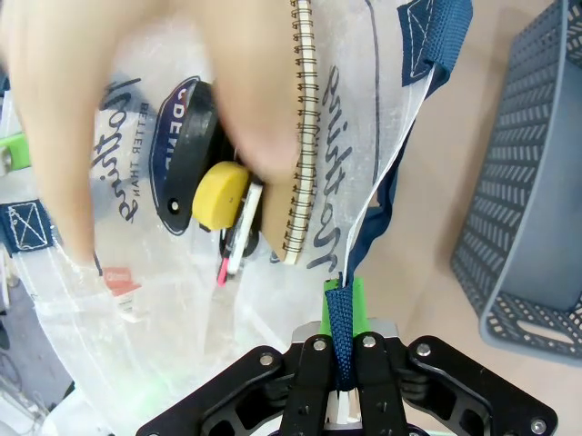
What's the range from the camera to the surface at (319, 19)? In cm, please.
14.2 cm.
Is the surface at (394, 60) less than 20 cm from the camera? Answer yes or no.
Yes.
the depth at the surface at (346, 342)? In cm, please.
10.7 cm.
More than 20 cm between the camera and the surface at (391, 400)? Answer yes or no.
No.
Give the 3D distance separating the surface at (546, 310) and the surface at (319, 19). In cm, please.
37.5 cm.
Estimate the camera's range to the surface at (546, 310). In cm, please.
29.0 cm.
